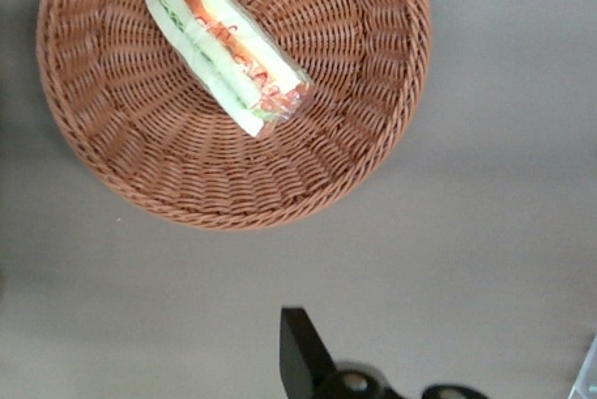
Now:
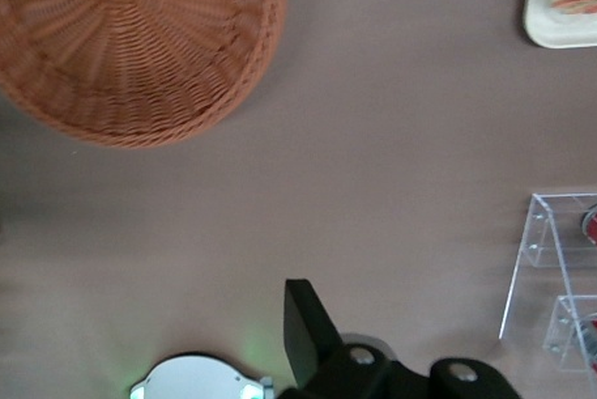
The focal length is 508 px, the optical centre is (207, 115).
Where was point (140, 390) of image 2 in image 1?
out of view
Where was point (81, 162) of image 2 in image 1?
[123, 232]
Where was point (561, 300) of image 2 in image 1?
out of view
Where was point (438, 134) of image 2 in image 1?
[517, 254]
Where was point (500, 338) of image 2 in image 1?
out of view
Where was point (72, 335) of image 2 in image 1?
out of view
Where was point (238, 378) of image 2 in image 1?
out of view
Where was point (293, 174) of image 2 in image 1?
[358, 277]
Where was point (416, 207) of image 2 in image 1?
[477, 329]
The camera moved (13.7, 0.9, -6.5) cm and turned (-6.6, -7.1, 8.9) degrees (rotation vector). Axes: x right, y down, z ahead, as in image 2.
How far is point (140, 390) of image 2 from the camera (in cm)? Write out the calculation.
Same point in image 1: out of view, so can't triangulate
Estimated depth: about 69.8 cm
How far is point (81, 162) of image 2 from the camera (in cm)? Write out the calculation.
Same point in image 1: (123, 232)
Lens distortion: small
Without the rotation = (123, 232) rotated by (6.6, 7.1, -8.9) degrees = (202, 177)
Disparity in x = 202 - 81 = 121 px
Pixels from centre = 202 - 207 = -5 px
Depth = (focal length * move right - pixels from centre * move ahead) / disparity = (508 * 13.7 - (-5) * (-6.5)) / 121 = (6959.6 - 32.5) / 121 = 6927.1 / 121 = 57.2 cm
